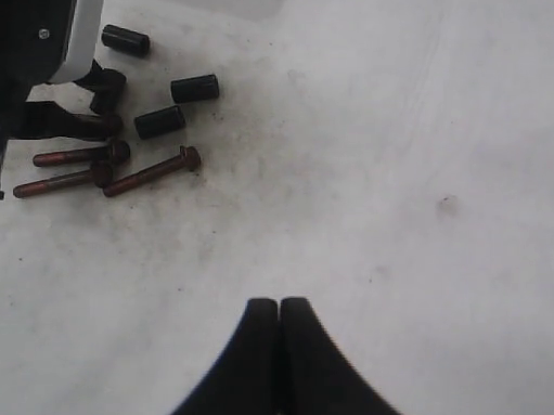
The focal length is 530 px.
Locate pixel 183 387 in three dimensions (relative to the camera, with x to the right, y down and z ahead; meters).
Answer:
(-0.060, 0.117, 0.350)

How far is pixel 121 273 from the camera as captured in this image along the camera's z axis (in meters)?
0.377

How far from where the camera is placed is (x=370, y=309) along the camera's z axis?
0.348 meters

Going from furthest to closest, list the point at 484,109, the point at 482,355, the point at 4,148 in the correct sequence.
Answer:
the point at 484,109 → the point at 482,355 → the point at 4,148

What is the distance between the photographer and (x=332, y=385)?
0.081 m

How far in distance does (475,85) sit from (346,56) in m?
0.096

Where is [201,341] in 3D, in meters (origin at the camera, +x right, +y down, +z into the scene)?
(-0.050, 0.089, 0.357)

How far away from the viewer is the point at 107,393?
35.5 cm

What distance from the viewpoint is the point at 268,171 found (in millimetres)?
384

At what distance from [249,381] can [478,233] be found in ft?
0.995

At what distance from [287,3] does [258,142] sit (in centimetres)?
12.1

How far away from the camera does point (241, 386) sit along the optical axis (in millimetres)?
81

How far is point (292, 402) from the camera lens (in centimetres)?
8.8

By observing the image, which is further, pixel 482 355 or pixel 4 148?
pixel 482 355

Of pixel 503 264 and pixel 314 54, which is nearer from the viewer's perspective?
pixel 503 264

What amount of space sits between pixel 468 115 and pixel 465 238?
90mm

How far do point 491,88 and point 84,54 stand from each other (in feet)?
0.908

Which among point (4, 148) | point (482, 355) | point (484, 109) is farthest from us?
point (484, 109)

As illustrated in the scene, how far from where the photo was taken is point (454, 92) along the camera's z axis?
382mm

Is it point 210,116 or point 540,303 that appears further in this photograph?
point 210,116

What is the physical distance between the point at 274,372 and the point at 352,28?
0.361m

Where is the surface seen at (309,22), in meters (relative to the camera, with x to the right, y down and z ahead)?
(0.026, -0.146, 0.413)

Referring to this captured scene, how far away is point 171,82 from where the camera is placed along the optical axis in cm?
39.7
